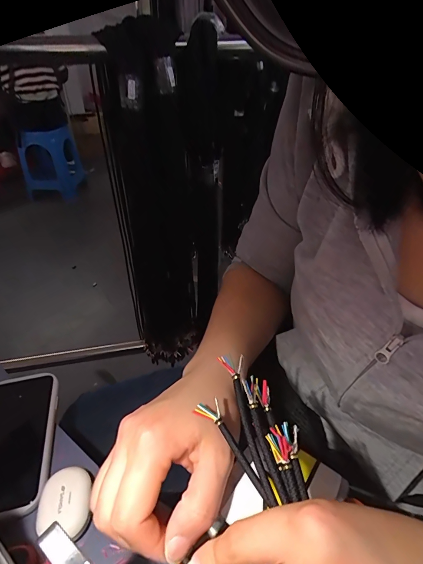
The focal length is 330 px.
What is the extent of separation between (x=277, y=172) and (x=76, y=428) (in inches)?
16.70

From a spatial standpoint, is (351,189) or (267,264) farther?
(267,264)

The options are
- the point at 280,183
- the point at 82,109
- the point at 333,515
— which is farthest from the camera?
the point at 82,109

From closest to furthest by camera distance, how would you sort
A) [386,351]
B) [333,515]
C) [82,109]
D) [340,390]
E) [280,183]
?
1. [333,515]
2. [386,351]
3. [340,390]
4. [280,183]
5. [82,109]

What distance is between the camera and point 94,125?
238.5cm

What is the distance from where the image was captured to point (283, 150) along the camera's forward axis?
257mm

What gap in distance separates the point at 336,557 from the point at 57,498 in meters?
0.268

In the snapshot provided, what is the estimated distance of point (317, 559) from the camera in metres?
0.121

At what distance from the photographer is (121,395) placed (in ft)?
1.667

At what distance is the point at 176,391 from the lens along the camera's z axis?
0.712 feet

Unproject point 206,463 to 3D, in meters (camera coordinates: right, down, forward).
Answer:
(-0.003, 0.102, 0.184)

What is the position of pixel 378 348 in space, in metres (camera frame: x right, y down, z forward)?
(0.107, 0.042, 0.210)

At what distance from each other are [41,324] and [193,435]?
64.10 inches

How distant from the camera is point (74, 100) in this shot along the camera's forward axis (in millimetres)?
2122

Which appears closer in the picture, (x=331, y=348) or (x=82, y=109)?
(x=331, y=348)

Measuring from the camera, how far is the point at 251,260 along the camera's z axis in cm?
36.4

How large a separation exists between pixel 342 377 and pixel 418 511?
0.497ft

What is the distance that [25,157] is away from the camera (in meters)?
1.853

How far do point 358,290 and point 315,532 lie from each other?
0.146 m

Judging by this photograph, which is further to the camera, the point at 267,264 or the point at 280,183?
the point at 267,264

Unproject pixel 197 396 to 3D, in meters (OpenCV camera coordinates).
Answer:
(-0.009, 0.072, 0.208)

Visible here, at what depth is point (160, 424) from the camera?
0.186m

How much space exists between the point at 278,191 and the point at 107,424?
1.297ft
